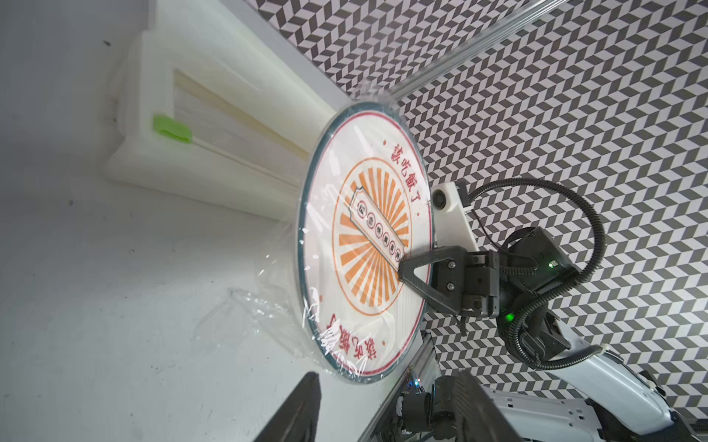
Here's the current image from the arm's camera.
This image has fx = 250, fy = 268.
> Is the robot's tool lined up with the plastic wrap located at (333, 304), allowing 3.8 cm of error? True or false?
true
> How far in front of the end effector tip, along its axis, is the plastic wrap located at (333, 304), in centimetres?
about 5.0 cm
